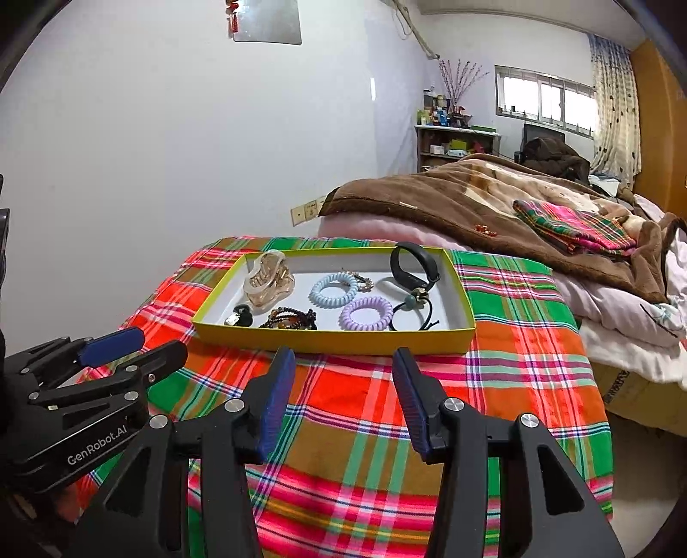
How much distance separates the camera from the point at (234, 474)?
The point at (234, 474) sits about 4.8 centimeters away.

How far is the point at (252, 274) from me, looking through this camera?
Looks like 30.7 centimeters.

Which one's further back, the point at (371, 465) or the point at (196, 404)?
It's the point at (196, 404).

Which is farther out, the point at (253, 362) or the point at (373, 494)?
The point at (253, 362), it's more distant.

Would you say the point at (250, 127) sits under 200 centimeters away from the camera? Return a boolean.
true

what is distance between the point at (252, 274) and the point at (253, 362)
I get 11.6 centimeters.

